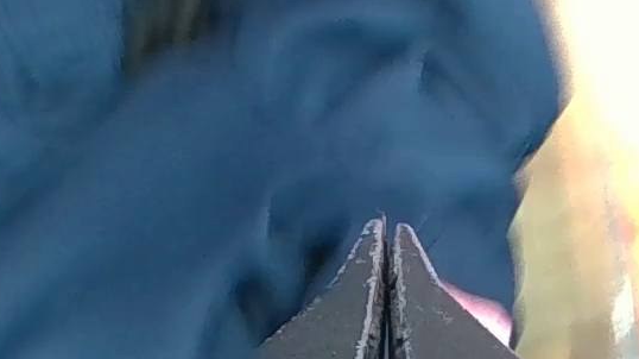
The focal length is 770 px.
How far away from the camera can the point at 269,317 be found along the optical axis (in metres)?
0.301

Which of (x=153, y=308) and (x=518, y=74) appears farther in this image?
(x=518, y=74)

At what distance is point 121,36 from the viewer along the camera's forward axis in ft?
1.248

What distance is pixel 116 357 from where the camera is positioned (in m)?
0.285

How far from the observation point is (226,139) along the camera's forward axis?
319mm

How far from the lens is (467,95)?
0.353m

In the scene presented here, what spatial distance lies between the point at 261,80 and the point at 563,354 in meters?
0.241

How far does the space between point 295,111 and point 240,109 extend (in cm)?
2.3

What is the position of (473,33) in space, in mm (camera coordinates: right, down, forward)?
(72, -68, 351)

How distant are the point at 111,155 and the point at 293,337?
0.239 meters

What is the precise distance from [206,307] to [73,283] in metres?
0.051

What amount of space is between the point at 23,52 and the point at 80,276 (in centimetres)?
12.4

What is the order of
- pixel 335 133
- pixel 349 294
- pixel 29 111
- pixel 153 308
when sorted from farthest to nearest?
1. pixel 29 111
2. pixel 335 133
3. pixel 153 308
4. pixel 349 294

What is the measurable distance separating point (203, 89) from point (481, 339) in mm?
255

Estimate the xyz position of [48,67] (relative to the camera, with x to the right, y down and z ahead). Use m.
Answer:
(-0.124, -0.052, 0.365)

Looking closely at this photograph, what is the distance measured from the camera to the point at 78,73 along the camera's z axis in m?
0.366

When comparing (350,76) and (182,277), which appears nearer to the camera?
(182,277)

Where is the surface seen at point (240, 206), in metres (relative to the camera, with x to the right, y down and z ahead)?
(-0.030, 0.010, 0.305)

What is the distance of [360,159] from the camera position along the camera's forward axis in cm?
31.4

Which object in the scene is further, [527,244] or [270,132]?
[527,244]

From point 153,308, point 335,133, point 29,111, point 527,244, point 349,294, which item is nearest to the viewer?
point 349,294

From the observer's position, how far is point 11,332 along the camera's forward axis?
0.293m

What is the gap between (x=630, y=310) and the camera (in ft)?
1.420
